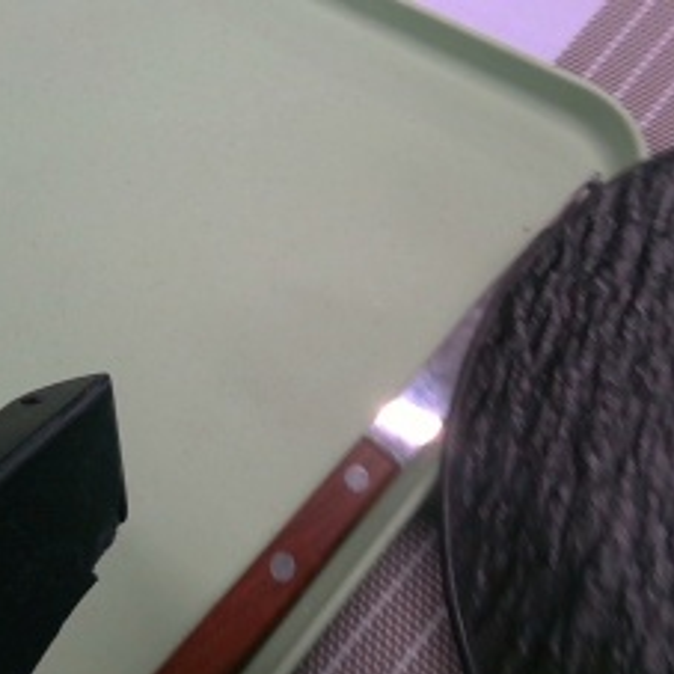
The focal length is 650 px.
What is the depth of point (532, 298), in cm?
16.2
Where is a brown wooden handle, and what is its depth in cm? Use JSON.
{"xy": [203, 666], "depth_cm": 14.7}
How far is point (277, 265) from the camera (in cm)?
19.8
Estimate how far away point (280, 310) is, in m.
0.19
